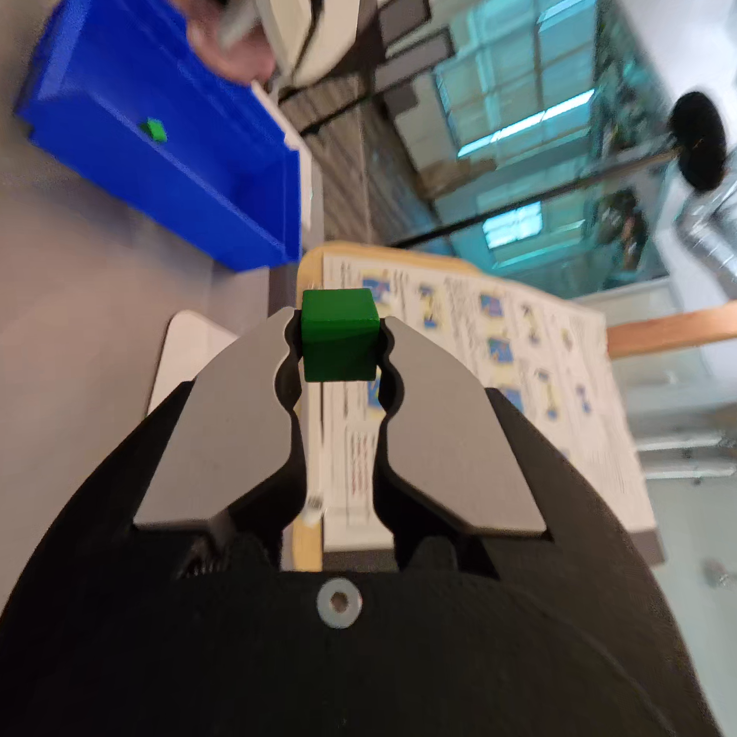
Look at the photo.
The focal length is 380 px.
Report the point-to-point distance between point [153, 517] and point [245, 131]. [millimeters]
591
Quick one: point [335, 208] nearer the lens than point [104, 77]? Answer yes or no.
No.
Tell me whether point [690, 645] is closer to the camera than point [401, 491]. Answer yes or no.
No.
